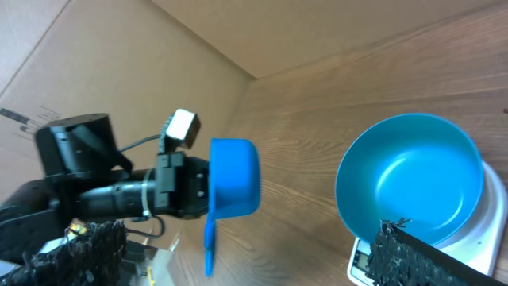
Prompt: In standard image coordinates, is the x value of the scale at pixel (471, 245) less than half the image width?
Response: no

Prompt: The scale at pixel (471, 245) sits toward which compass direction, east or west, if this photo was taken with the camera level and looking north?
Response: east

